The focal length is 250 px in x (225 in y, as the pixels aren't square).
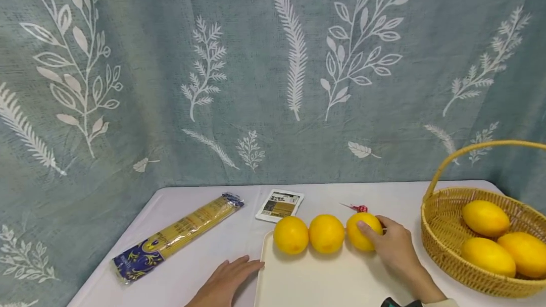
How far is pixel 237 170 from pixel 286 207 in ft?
0.612

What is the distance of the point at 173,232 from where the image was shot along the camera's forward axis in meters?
0.599

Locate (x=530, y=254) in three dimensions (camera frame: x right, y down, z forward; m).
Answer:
(0.466, 0.204, 0.413)

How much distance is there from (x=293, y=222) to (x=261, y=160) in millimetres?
225

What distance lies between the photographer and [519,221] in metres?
0.506

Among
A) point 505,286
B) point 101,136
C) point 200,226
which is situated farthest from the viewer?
point 200,226

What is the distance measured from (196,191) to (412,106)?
63.0 centimetres

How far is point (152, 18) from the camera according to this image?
1.704 feet

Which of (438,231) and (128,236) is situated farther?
(128,236)

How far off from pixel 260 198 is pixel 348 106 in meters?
0.361

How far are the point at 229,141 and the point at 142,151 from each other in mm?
217

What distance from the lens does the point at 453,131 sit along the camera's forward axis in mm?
599

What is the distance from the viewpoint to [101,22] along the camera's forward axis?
1.600ft

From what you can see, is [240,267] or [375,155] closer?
[240,267]

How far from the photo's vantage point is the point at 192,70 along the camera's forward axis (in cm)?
56.7

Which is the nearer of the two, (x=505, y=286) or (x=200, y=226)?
(x=505, y=286)

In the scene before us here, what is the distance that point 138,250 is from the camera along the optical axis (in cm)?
56.4

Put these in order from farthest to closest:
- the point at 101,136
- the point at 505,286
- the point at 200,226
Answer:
the point at 200,226 > the point at 101,136 > the point at 505,286

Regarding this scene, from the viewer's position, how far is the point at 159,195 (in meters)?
0.754

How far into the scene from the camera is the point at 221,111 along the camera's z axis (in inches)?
24.42

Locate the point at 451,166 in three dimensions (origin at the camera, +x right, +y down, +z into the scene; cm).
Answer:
(51.5, 4.1, 67.2)

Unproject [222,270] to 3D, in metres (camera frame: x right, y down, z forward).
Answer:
(-0.096, 0.254, 0.509)

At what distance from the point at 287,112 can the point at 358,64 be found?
7.88 inches
